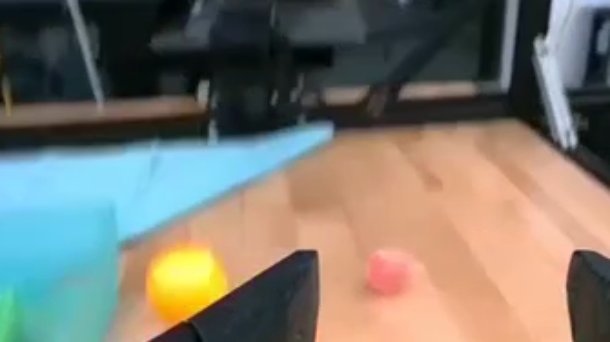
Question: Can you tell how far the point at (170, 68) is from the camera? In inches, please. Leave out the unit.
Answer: 41.7

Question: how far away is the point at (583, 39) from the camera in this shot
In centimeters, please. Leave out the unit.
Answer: 345.1

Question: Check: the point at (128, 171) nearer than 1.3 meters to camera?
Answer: Yes.

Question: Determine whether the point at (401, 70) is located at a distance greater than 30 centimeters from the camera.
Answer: Yes.

